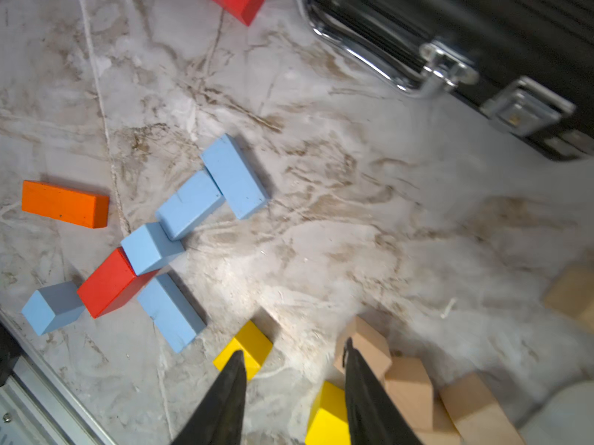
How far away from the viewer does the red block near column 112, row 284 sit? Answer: roughly 0.210 m
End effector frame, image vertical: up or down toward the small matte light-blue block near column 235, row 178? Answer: up
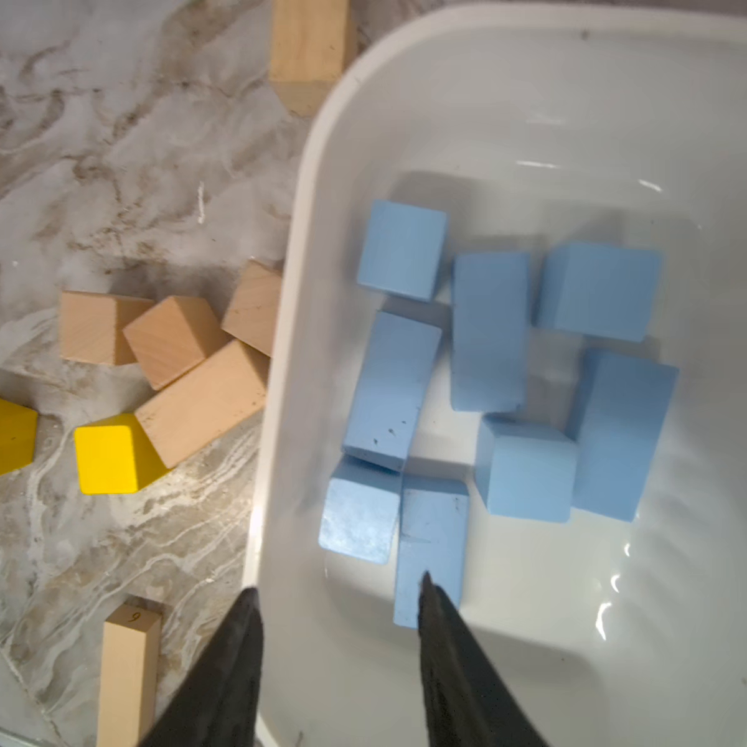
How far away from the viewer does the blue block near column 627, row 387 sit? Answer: roughly 0.161 m
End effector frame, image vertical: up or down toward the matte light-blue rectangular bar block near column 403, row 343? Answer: up
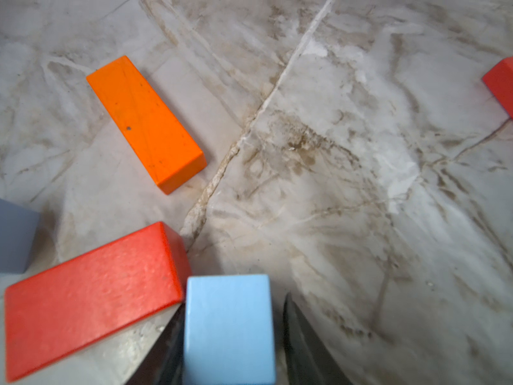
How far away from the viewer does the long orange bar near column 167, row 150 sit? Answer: roughly 0.113 m
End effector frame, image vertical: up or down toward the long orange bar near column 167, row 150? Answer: up
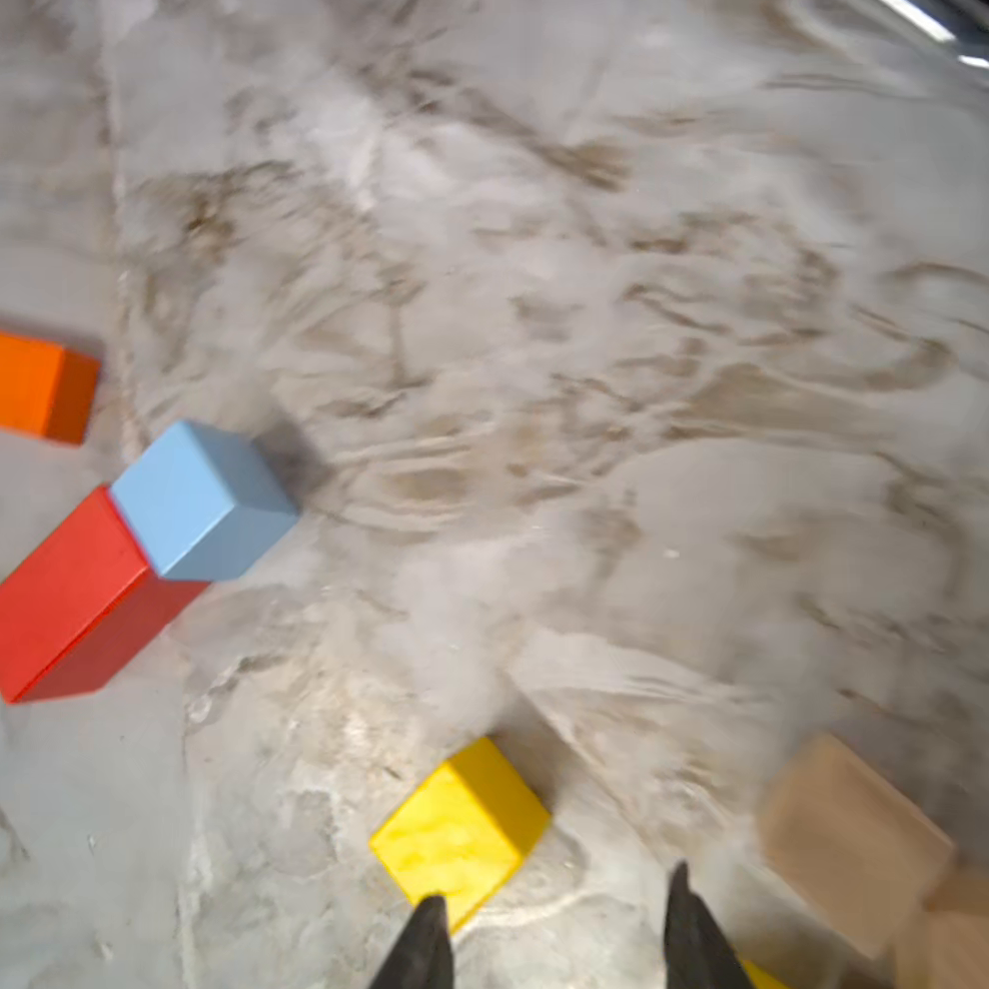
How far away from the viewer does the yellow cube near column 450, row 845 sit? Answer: roughly 0.160 m
